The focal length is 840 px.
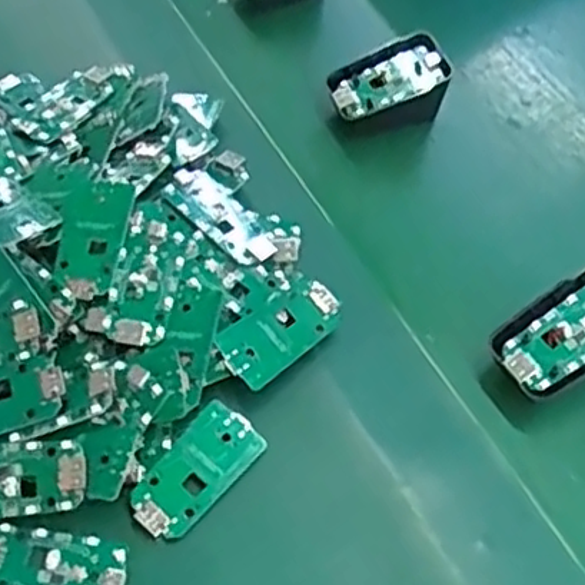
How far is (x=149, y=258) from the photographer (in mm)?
397

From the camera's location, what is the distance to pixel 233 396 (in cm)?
38.2

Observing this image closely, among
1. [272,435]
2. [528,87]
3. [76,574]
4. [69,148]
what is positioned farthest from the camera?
[528,87]

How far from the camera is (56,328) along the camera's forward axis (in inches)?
14.78

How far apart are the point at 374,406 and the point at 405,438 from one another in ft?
0.067

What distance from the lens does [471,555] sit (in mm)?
351

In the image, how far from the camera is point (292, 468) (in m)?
0.370

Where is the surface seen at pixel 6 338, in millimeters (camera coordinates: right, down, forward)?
(-127, 20, 371)

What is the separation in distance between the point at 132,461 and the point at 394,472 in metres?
0.114

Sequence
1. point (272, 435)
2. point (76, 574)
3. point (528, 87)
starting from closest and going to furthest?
point (76, 574)
point (272, 435)
point (528, 87)

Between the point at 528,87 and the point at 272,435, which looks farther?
the point at 528,87

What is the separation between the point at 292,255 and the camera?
0.426m

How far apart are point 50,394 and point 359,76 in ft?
0.868

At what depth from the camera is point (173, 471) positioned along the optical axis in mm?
362

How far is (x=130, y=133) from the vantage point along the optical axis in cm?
45.2

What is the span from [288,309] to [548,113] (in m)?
0.241

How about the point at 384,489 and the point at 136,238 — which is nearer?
the point at 384,489

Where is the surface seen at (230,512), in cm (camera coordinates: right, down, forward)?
(-2.6, 9.5, 35.9)

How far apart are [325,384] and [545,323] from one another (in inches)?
4.37

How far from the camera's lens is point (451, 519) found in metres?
0.358

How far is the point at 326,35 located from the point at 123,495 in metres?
0.350

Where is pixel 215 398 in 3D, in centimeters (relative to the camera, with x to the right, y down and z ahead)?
(-3.5, 4.8, 37.8)

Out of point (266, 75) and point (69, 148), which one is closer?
point (69, 148)
